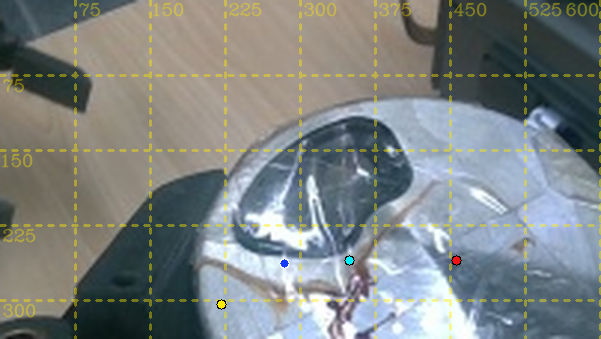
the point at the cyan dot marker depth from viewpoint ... 0.08 meters
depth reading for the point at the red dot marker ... 0.07 meters
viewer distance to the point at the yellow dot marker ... 0.07 meters
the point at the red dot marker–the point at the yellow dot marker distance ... 0.03 meters
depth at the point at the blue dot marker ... 0.08 meters
